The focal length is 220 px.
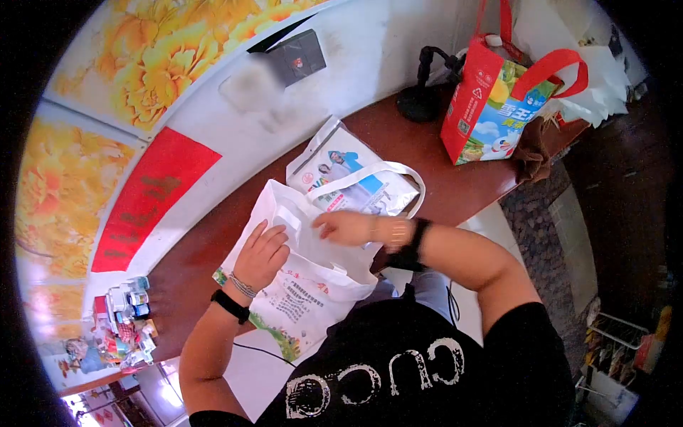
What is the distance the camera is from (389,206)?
0.450m

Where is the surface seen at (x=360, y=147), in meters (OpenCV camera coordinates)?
(0.026, -0.180, 0.464)

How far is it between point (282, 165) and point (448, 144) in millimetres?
442

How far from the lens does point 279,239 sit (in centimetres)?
33.8

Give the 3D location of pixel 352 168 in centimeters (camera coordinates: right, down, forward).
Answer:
(0.9, -13.2, 46.3)

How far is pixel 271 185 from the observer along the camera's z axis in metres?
0.403

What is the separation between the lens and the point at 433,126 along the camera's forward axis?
491 mm

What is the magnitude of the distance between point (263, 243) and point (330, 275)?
0.405 feet

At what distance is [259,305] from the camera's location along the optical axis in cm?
51.2

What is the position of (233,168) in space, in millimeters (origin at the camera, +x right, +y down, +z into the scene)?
(-279, -146, 467)

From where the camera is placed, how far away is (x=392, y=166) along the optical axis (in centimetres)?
45.2

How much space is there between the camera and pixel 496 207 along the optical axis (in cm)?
132.5

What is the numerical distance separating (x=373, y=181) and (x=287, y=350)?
468mm

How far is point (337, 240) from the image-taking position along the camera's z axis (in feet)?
1.246

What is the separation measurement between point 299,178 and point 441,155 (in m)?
0.344

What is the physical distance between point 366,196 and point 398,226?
15.7 centimetres

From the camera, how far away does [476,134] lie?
33.0cm
